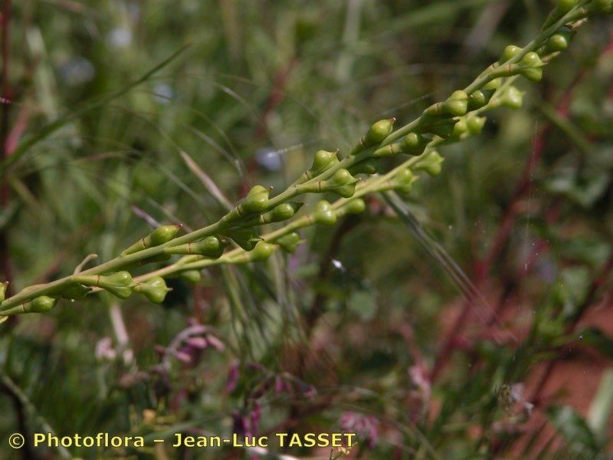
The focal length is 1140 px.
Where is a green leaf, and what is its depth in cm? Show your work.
Location: (573, 428)
Endpoints: (551, 407), (596, 451)
Apparent size = sqrt((596 - 551)**2 + (451 - 407)**2) = 63 px
Physical size ~ 1.1 cm
Distance from the camera = focal length * physical size / apparent size = 1140 * 1.1 / 63 = 19.9 cm
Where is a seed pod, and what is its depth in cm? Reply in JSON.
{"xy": [154, 238], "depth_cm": 13.2}
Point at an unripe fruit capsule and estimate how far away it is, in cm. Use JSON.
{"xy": [109, 283], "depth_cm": 13.1}
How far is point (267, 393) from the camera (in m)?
0.184
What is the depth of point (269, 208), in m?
0.130
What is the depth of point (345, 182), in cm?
13.1
